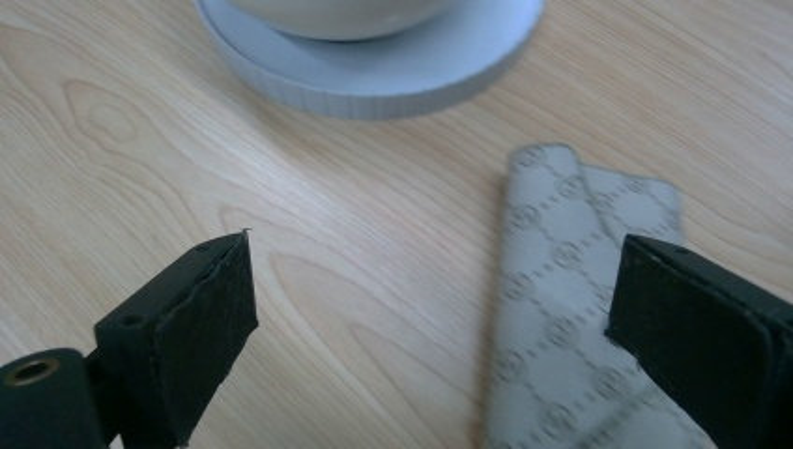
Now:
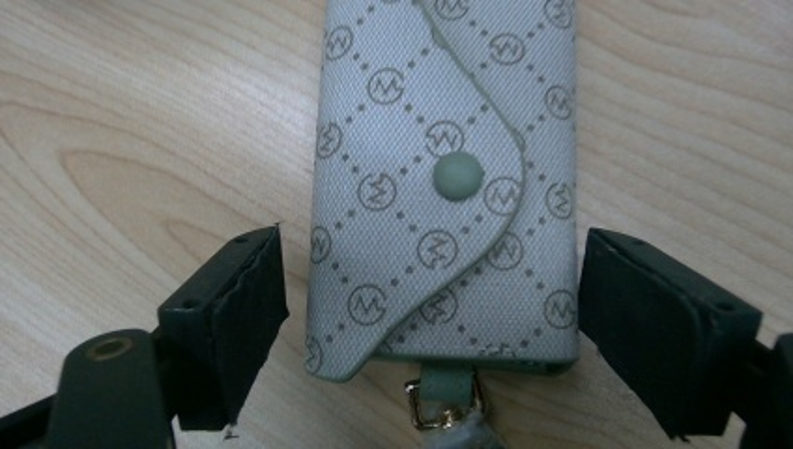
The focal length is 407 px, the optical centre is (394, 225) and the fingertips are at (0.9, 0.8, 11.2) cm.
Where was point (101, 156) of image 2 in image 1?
[304, 262]
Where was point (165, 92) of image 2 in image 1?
[361, 221]
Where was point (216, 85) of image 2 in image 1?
[402, 222]
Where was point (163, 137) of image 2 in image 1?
[356, 255]
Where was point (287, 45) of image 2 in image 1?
[461, 205]
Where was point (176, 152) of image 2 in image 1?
[365, 269]
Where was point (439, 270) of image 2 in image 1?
[613, 401]
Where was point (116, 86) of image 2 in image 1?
[323, 210]
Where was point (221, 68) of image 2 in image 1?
[408, 211]
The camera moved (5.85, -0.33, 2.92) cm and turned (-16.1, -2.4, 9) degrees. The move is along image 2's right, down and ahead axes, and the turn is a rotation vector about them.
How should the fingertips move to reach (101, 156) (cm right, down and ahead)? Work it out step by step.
Match in image 1: (304, 262)
Lens distortion: small
With the camera's turn undone = (304, 262) rotated by (16.1, 2.4, -9) degrees = (319, 160)
Shift in x = 319 − 101 = 218 px
Pixels from centre = 319 − 394 = -75 px
Depth = (focal length × move right − pixels from centre × move ahead) ÷ shift = (407 × 5.85 − (-75) × 2.92) ÷ 218 = (2380.95 − (-219)) ÷ 218 = 2599.95 ÷ 218 = 11.9 cm
Right of the camera ≈ -8.7 cm
Down from the camera ≈ -2.1 cm
Offset = (right, down, depth) − fingertips = (-8.7, -2.1, 11.9) − (0.9, 0.8, 11.2) = (-9.6, -2.9, 0.7) cm
Is that point where the fingertips would close? no
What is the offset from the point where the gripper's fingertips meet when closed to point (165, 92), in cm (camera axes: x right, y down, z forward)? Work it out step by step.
Match in image 1: (361, 221)
Lens distortion: small
With the camera's turn undone = (361, 221) rotated by (16.1, 2.4, -9) degrees = (368, 108)
Shift in x = 368 − 165 = 203 px
Pixels from centre = 368 − 394 = -26 px
Depth = (focal length × move right − pixels from centre × move ahead) ÷ shift = (407 × 5.85 − (-26) × 2.92) ÷ 203 = (2380.95 − (-75.92)) ÷ 203 = 2456.87 ÷ 203 = 12.1 cm
Right of the camera = (x − centre x) × depth ÷ focal length = (165 − 394) × 12.1 ÷ 407 = -6.8 cm
Down from the camera = (y − centre y) × depth ÷ focal length = (92 − 225) × 12.1 ÷ 407 = -4.0 cm
Offset = (right, down, depth) − fingertips = (-6.8, -4.0, 12.1) − (0.9, 0.8, 11.2) = (-7.7, -4.8, 0.9) cm
Is that point where the fingertips would close? no
